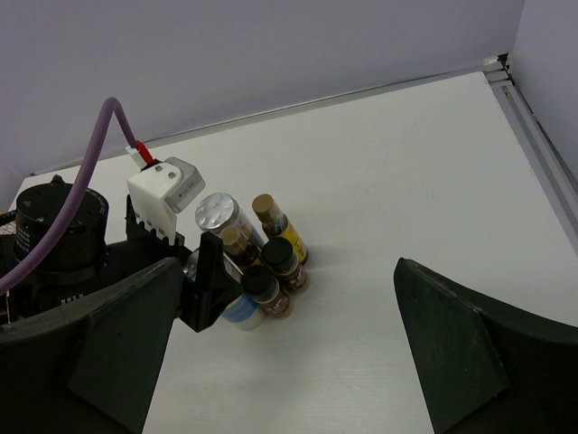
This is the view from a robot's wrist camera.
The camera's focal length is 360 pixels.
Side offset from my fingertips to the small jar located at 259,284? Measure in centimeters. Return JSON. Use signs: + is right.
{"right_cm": -3.3}
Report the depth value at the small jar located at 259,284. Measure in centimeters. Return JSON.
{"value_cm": 43.8}
